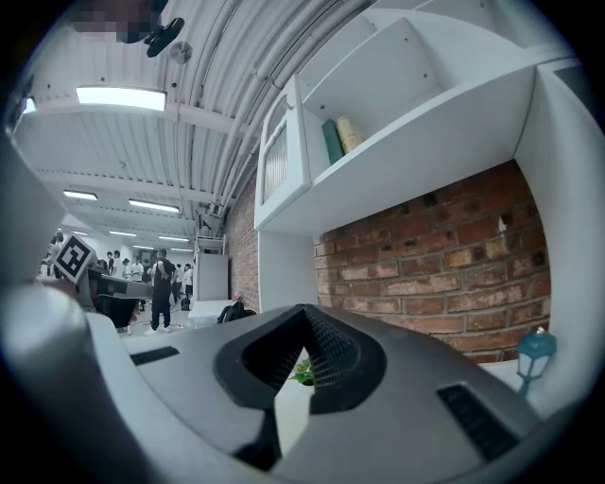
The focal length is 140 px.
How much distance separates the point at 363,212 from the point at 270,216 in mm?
270

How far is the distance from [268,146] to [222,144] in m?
2.01

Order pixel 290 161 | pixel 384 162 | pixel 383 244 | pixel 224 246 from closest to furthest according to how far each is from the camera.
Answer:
pixel 384 162
pixel 290 161
pixel 383 244
pixel 224 246

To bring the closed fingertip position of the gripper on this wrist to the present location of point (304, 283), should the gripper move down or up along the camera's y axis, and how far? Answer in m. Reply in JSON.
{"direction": "down", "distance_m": 0.129}

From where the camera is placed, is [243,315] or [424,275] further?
[243,315]

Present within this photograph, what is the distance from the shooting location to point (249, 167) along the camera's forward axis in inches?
77.61

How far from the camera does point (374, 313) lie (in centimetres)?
43.4

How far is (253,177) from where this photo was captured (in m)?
1.88

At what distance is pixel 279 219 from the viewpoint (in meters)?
0.42

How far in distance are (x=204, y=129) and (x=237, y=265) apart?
205.8cm

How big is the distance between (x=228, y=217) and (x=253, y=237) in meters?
2.35

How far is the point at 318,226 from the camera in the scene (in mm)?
505

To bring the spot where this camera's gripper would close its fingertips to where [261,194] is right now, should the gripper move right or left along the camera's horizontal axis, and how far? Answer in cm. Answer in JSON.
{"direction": "left", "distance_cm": 14.2}

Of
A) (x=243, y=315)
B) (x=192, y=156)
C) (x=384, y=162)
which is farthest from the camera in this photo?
(x=192, y=156)

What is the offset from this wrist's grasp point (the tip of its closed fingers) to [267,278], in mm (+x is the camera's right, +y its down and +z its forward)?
(-115, 86, 356)

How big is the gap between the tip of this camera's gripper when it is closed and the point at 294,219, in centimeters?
34.2

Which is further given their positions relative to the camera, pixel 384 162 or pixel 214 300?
pixel 214 300

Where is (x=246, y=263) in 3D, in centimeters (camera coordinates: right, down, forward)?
(-72.4, 32.7, 169.6)

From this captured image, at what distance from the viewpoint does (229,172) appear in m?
2.11

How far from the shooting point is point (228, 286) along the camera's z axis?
8.278ft

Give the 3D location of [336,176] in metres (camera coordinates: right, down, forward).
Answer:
(0.056, -0.108, 0.239)

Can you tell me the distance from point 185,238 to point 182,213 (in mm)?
799

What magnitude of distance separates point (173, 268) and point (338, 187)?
4811mm

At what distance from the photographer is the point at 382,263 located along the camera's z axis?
44.0 cm

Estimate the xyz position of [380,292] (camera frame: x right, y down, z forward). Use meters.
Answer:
(0.257, 0.187, 0.432)

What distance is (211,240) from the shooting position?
2853 mm

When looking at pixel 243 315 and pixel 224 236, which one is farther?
pixel 224 236
